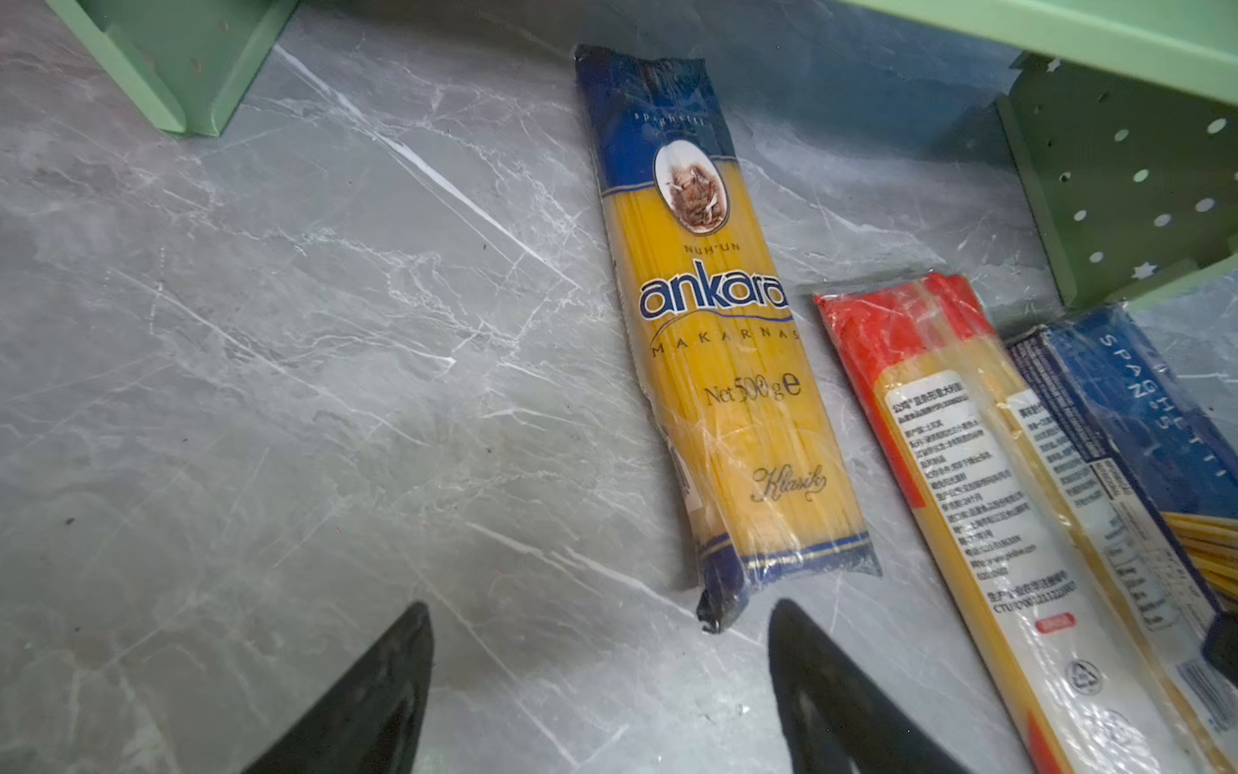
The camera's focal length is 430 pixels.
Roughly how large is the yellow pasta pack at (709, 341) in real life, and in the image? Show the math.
Physical span ≈ 25.8 cm
Opposite edges: (619, 54), (783, 576)
Span in the image = √((783 - 619)² + (576 - 54)²) = 547 px
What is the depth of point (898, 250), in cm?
26.0
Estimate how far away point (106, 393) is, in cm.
17.0
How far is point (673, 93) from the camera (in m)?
0.24
